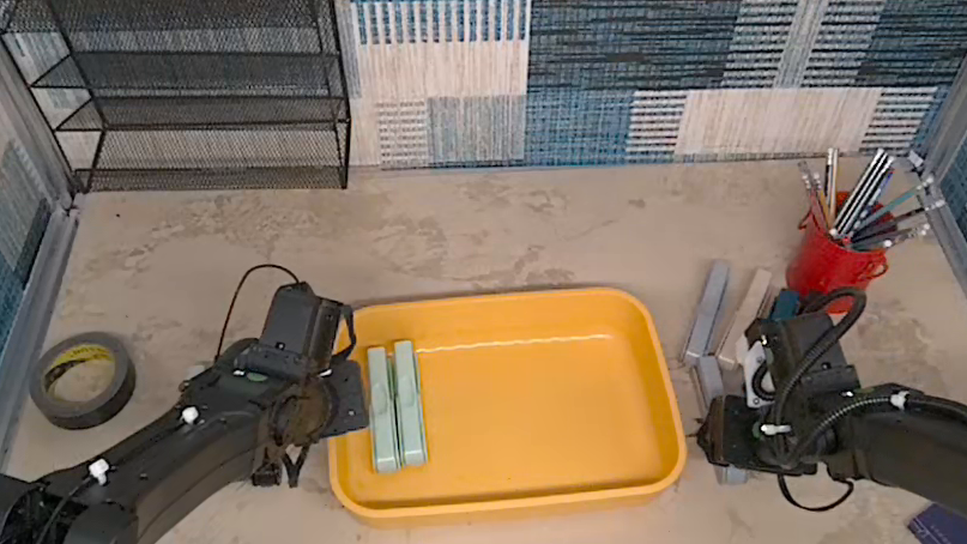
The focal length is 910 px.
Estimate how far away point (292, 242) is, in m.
1.168
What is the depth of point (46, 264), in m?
1.200
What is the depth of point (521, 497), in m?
0.902
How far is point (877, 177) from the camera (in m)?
1.028
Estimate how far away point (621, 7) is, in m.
1.085
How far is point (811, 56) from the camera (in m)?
1.148
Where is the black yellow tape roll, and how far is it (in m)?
(80, 384), 1.031 m
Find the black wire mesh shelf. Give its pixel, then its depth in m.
(153, 53), 1.110 m
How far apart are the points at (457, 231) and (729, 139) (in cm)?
40.1
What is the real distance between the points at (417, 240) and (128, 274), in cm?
36.2
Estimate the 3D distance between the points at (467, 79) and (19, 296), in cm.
63.8
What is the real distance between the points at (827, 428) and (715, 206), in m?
0.538
